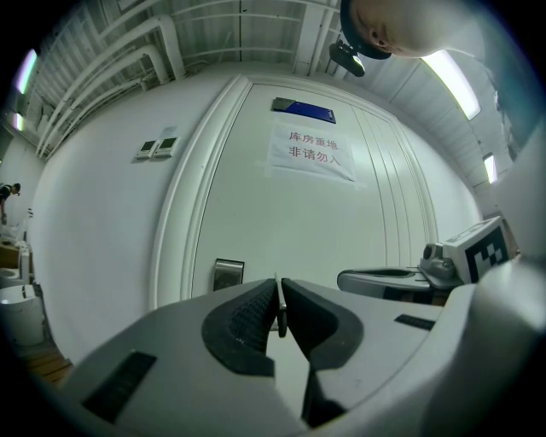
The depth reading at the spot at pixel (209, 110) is 15.5 inches.
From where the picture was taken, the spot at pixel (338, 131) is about 17.9 inches away.
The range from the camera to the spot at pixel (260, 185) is 13.9 inches.
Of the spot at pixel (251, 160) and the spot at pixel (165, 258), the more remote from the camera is the spot at pixel (251, 160).
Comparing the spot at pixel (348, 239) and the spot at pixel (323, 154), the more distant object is the spot at pixel (323, 154).
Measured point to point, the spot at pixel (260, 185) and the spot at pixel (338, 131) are 16.8 inches apart.
